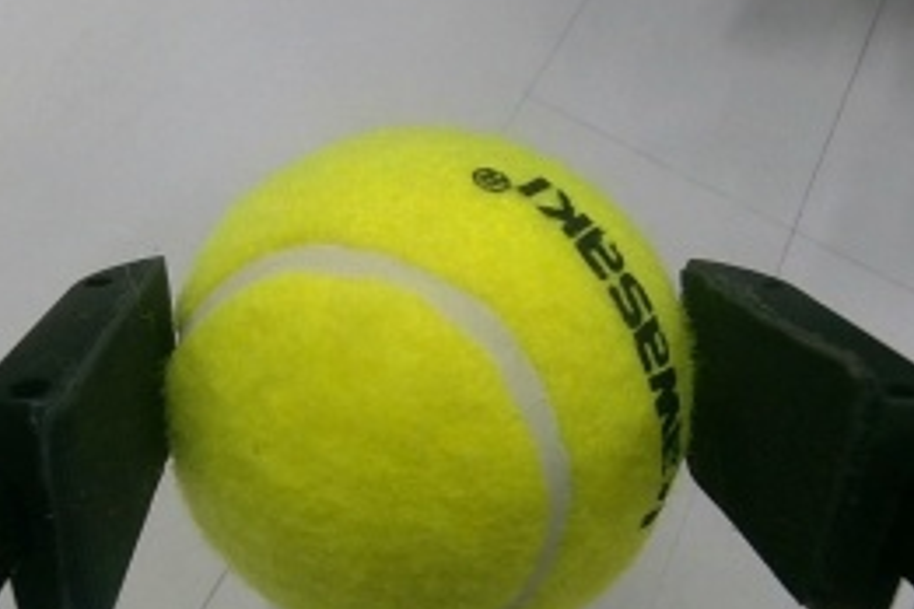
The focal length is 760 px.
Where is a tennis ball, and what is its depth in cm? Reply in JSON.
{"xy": [428, 369], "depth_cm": 8.3}
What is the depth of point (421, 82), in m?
0.24
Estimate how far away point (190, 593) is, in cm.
16.9
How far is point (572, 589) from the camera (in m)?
0.09
